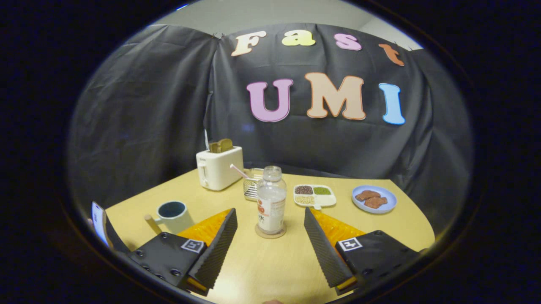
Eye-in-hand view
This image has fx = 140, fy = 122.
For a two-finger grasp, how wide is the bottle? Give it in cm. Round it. 5
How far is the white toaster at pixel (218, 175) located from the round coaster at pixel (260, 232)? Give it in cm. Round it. 30
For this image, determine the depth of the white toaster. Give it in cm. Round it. 50
